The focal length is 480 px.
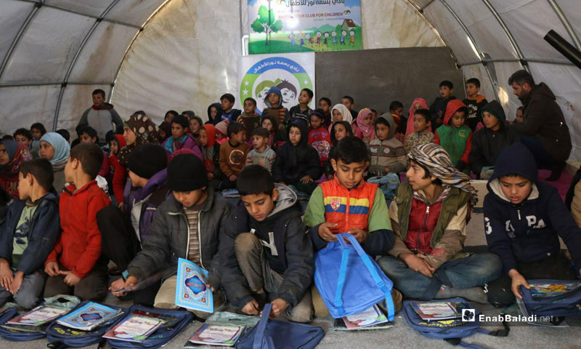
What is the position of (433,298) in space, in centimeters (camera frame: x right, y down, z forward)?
(89, 77, 300)

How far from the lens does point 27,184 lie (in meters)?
3.31

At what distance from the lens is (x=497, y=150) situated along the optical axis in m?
5.74

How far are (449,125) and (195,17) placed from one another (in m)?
6.28

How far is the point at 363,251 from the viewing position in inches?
107

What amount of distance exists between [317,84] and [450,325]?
26.1 feet

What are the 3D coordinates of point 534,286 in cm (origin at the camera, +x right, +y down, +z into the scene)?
(136, 62, 269)

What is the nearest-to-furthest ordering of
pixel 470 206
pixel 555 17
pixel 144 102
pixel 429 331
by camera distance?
pixel 429 331
pixel 470 206
pixel 555 17
pixel 144 102

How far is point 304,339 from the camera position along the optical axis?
2.58m

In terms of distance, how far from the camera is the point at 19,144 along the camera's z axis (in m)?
5.20

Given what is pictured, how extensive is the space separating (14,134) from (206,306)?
216 inches

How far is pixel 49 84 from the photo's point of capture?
27.7 feet

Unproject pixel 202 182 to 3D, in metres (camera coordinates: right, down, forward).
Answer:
(-0.56, 0.05, 3.03)

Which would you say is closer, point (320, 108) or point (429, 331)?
point (429, 331)

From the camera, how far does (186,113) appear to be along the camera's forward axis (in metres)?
8.93

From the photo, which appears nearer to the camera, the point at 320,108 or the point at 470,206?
the point at 470,206

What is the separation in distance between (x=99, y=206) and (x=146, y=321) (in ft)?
3.08

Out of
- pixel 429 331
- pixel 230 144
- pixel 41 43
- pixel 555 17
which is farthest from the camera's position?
pixel 41 43

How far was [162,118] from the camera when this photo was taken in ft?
34.6

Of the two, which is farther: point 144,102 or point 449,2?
point 144,102

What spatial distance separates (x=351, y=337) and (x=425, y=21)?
8.68 metres

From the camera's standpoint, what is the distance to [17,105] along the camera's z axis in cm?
774

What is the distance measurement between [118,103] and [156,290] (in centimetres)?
809
